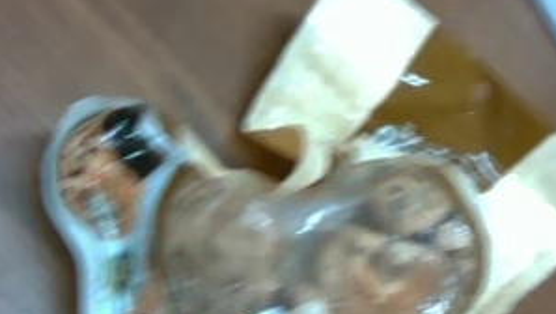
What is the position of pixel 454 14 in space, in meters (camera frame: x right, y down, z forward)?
(0.095, -0.076, 0.325)

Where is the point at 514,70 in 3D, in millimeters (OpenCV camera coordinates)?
(135, -49, 341)

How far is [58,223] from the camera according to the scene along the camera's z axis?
183mm

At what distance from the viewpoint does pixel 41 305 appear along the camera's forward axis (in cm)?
18.8

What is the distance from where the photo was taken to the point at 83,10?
22.1 cm

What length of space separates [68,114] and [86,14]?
3.9 cm

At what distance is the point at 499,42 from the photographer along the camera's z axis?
1.116 ft

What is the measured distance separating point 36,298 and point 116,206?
0.135ft

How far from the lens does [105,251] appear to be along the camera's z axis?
177 millimetres

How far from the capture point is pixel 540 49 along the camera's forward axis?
35.9 centimetres

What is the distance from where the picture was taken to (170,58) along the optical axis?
23.3 cm

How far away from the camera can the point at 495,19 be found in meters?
0.344

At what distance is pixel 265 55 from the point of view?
0.256m

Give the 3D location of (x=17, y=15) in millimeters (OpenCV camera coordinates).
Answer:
(-85, -46, 209)
